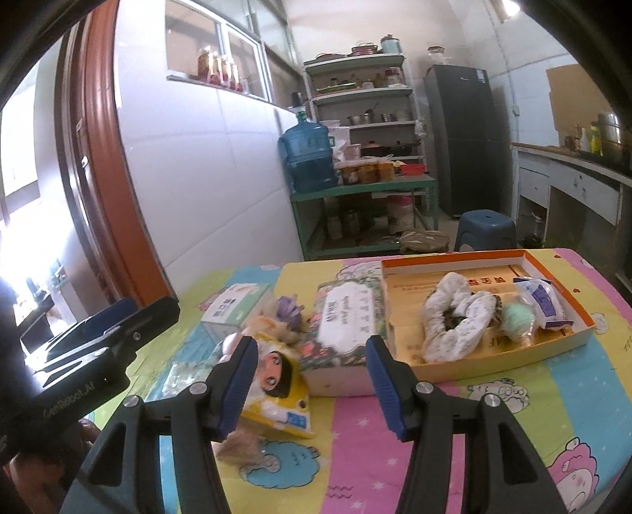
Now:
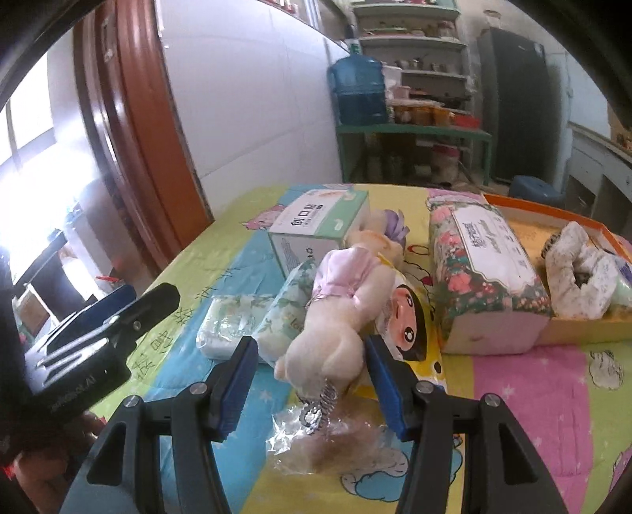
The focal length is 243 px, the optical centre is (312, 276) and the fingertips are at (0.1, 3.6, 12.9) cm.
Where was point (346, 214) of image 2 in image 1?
[247, 306]
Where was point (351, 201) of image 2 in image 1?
[253, 295]
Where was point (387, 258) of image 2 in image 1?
[269, 334]
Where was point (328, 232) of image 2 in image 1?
[232, 321]
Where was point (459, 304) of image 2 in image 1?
[302, 364]
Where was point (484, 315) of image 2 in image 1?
[320, 370]
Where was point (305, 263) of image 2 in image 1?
[222, 341]
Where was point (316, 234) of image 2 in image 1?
[225, 323]
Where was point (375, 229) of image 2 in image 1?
[268, 313]
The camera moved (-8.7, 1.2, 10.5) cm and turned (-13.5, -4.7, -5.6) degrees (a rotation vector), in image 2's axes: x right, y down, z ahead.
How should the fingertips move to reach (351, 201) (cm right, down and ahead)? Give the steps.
Match in image 1: (253, 295)
Lens distortion: small
With the camera's turn undone = (253, 295) rotated by (13.5, 4.7, 5.6) degrees = (274, 233)
Shift in x = 274 - 351 = -77 px
Pixels from centre = 274 - 312 = -38 px
Depth = (focal length · move right - pixels from centre · move ahead) / shift = (243 · (-8.7) - (-38) · 10.5) / (-77) = (-2114.1 - (-399)) / (-77) = -1715.1 / (-77) = 22.3 cm
Right of the camera ≈ 3.7 cm
Down from the camera ≈ -7.1 cm
Offset = (right, down, depth) - fingertips = (3.7, -7.1, 22.3) - (0.1, 3.6, 12.9) = (3.6, -10.7, 9.4) cm
Between the fingers? no
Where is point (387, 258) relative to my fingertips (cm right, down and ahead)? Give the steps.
Match in image 1: (269, 334)
Lens distortion: small
With the camera's turn undone = (269, 334) rotated by (13.5, 4.7, 5.6) degrees = (288, 272)
Shift in x = 288 - 387 = -99 px
Pixels from centre = 288 - 312 = -24 px
Depth = (focal length · move right - pixels from centre · move ahead) / shift = (243 · (-8.7) - (-24) · 10.5) / (-99) = (-2114.1 - (-252)) / (-99) = -1862.1 / (-99) = 18.8 cm
Right of the camera ≈ 6.0 cm
Down from the camera ≈ -1.4 cm
Offset = (right, down, depth) - fingertips = (6.0, -1.4, 18.8) - (0.1, 3.6, 12.9) = (5.9, -5.0, 5.9) cm
Between the fingers? no
